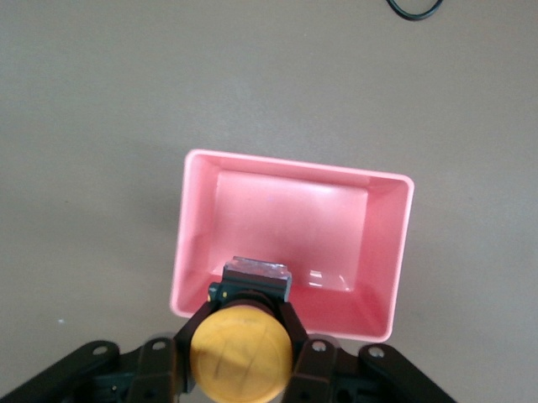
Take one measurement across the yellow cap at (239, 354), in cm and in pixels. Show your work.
Physical size ≈ 3.8 cm
Edges: (190, 354), (292, 354)
Size in pixels = 292 - 190 = 102 px
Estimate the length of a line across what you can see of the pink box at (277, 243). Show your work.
Physical size ≈ 14.2 cm
Edges: (179, 231), (401, 260)
Size in pixels = √((401 - 179)² + (260 - 231)²) = 224 px
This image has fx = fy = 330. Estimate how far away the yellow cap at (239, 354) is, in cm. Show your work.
Depth = focal length · physical size / size in pixels = 330 · 3.8 / 102 = 12.3 cm
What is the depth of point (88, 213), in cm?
27.8
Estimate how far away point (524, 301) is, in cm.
27.8
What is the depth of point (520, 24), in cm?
26.4
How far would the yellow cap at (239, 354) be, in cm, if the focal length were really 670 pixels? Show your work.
Depth = focal length · physical size / size in pixels = 670 · 3.8 / 102 = 25.0 cm
